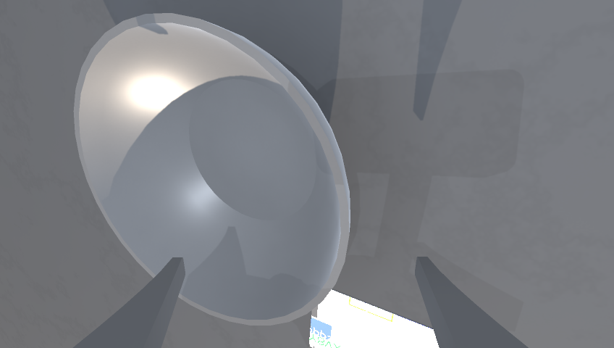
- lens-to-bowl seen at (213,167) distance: 21.0 cm
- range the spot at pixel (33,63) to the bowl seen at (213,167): 13.3 cm
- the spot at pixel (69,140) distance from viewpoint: 26.3 cm
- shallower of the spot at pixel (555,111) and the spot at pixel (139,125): the spot at pixel (555,111)
